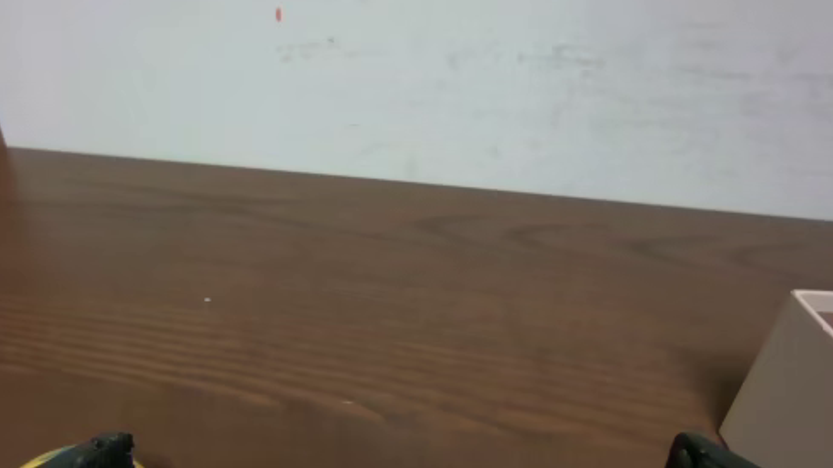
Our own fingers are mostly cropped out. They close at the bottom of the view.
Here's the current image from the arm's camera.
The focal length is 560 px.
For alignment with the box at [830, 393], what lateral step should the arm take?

190 millimetres right

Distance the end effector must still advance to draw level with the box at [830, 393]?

120 millimetres

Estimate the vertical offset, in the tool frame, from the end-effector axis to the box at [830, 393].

82 millimetres down

